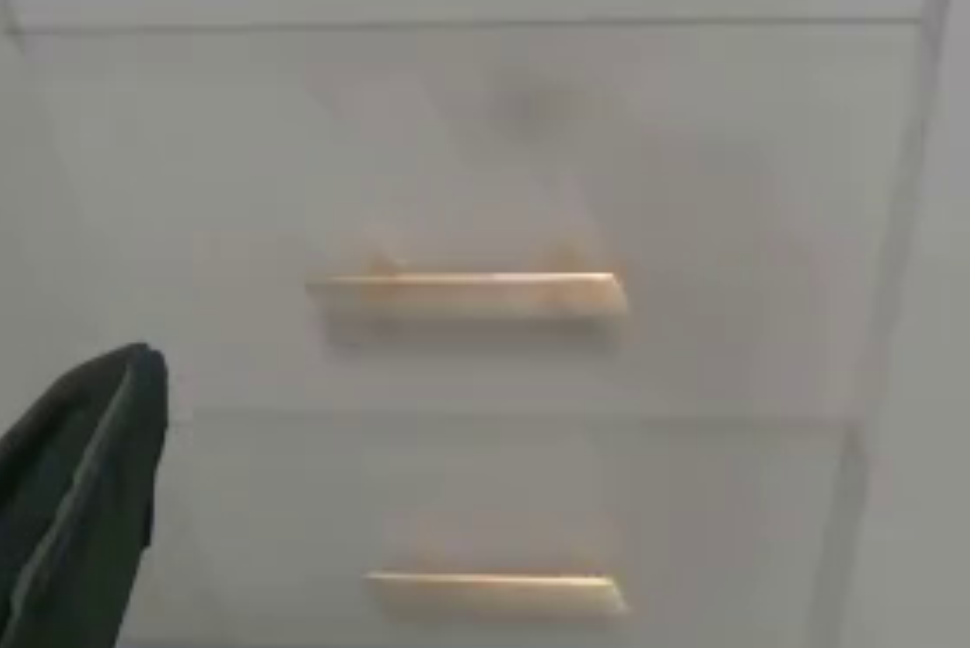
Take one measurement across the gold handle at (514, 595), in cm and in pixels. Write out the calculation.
Physical size ≈ 15.5 cm
Edges: (372, 592), (621, 598)
Size in the image = √((621 − 372)² + (598 − 592)²) = 249 px
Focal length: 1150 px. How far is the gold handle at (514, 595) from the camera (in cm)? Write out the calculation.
Depth = focal length × physical size / size in the image = 1150 × 15.5 / 249 = 71.6 cm
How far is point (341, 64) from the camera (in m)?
0.488
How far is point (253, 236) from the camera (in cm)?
54.9
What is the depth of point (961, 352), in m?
0.549
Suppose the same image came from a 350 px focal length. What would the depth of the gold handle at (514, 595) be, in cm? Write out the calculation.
Depth = focal length × physical size / size in the image = 350 × 15.5 / 249 = 21.8 cm
